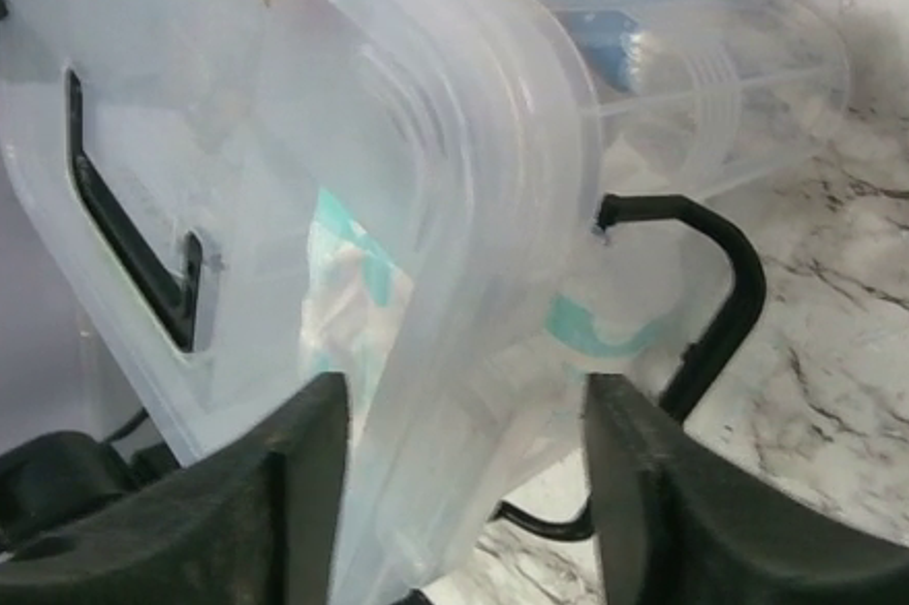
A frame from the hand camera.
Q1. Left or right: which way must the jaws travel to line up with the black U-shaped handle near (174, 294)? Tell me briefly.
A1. Left, I think.

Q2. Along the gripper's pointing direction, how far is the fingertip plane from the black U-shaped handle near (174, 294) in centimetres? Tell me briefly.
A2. Close to 5.0 cm.

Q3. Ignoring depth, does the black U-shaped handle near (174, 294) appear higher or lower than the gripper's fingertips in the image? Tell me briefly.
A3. The black U-shaped handle near (174, 294) is higher in the image.

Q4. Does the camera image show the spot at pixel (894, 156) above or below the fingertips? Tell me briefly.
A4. In the camera image, the spot at pixel (894, 156) is above the fingertips.

